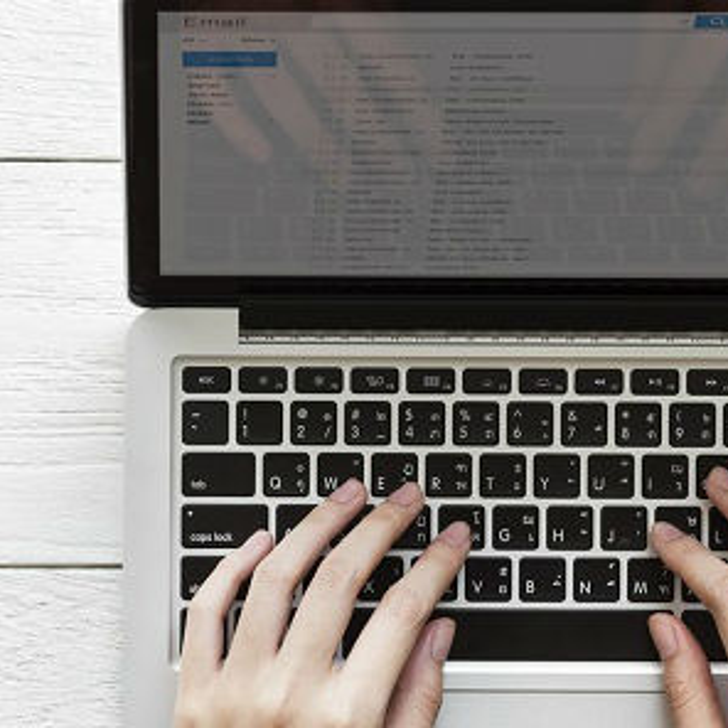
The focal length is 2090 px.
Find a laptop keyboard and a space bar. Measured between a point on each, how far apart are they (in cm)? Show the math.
Laptop keyboard: pixel (571, 480), depth ≈ 72.3 cm
Space bar: pixel (547, 635), depth ≈ 72.2 cm
Gap in the image plane ≈ 5.4 cm
Depth gap = 72.3 − 72.2 = 0.1 cm
Total distance = √(gap in the image plane² + depth gap²) = √(5.4² + 0.1²) = 5.4 cm
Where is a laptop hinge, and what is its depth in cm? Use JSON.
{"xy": [574, 320], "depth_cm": 71.6}
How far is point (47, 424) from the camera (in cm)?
77.5
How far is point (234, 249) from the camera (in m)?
0.688
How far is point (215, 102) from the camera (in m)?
0.639
